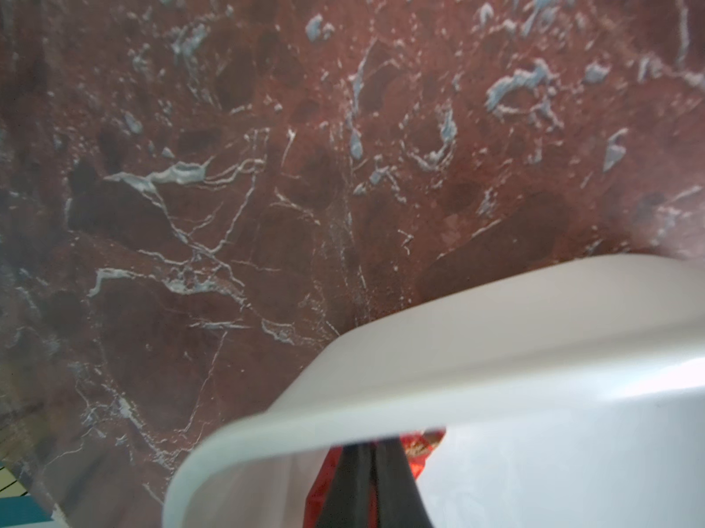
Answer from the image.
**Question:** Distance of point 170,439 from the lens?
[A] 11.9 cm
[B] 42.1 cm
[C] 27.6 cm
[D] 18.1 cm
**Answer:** [D]

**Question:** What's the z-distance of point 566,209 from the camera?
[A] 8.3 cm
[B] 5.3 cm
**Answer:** [A]

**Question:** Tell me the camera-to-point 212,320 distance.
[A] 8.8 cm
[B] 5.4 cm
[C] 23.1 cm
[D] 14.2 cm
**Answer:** [D]

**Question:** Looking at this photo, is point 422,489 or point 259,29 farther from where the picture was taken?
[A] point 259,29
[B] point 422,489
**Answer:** [B]

